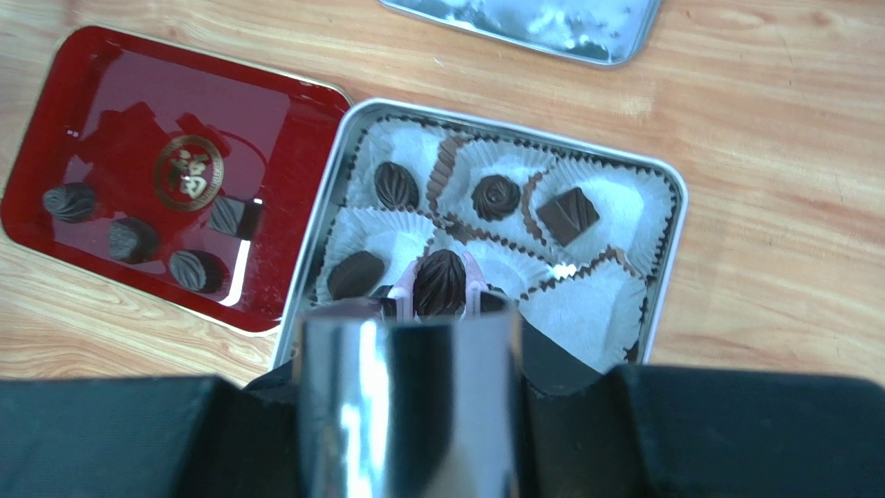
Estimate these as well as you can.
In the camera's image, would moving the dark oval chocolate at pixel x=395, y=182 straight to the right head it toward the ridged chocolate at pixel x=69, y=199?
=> no
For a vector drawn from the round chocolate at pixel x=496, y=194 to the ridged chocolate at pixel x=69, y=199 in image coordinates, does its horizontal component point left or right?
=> left
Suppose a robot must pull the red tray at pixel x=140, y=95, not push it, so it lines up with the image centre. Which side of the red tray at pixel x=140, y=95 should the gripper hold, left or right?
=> right
